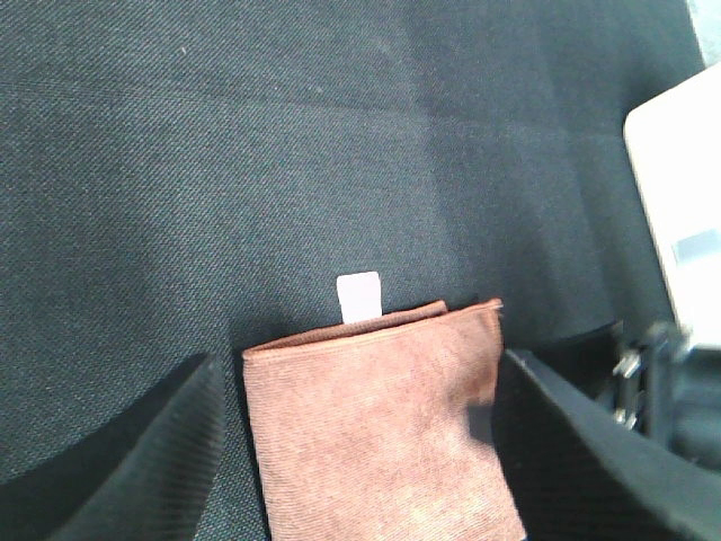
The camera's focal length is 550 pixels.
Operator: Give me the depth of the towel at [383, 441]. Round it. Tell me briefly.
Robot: It's roughly 12 inches from the lens.
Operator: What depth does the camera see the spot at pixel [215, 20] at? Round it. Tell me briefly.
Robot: I'd estimate 12 inches.
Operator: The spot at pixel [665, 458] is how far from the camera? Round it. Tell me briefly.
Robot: Estimated at 3 inches.
